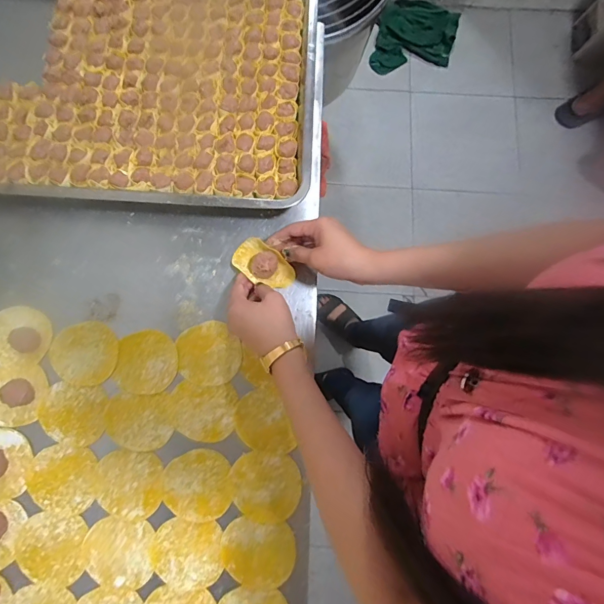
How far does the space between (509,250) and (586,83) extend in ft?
5.205

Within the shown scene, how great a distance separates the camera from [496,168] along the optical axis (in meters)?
1.443

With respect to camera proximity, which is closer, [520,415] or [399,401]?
[520,415]

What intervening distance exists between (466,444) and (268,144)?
1.355ft

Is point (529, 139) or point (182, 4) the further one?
point (529, 139)

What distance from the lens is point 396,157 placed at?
1405mm

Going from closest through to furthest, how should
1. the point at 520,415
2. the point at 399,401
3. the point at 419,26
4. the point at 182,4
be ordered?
the point at 520,415 → the point at 399,401 → the point at 182,4 → the point at 419,26

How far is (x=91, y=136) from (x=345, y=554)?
1.813ft

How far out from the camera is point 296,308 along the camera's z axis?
1.656ft

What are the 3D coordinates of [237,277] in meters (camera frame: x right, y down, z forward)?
(-0.085, -0.033, 0.467)

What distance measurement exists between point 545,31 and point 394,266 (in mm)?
1725

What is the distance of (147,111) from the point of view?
0.480 metres

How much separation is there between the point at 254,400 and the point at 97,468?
20.7 cm

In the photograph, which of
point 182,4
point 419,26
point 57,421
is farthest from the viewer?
point 419,26

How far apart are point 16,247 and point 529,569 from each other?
59.8cm

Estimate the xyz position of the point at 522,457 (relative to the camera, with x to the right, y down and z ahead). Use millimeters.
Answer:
(100, 71, 198)

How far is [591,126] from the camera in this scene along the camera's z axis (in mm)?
1458

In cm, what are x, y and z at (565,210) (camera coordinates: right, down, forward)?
(90.5, -33.2, 141.3)

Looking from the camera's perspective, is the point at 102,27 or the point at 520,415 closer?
the point at 520,415

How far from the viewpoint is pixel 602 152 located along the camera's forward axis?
143.0 centimetres

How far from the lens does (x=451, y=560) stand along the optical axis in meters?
0.212

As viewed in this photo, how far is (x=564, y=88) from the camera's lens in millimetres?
1478

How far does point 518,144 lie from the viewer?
145.6 cm
